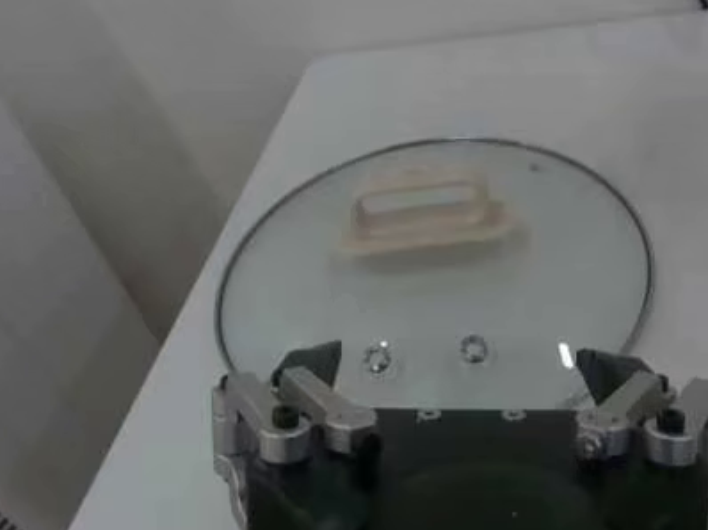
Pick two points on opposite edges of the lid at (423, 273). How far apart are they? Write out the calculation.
Physical span ≈ 27.9 cm
Endpoints: (226, 273), (651, 273)
Span in pixels = 651 − 226 = 425 px
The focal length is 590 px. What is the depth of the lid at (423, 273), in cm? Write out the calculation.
Distance from the camera = focal length × physical span ÷ span in pixels = 590 × 27.9 ÷ 425 = 38.7 cm
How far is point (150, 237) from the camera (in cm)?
87.2
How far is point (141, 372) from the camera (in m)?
0.78
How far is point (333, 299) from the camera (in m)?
0.37
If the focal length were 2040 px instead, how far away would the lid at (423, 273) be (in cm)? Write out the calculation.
Distance from the camera = focal length × physical span ÷ span in pixels = 2040 × 27.9 ÷ 425 = 133.9 cm
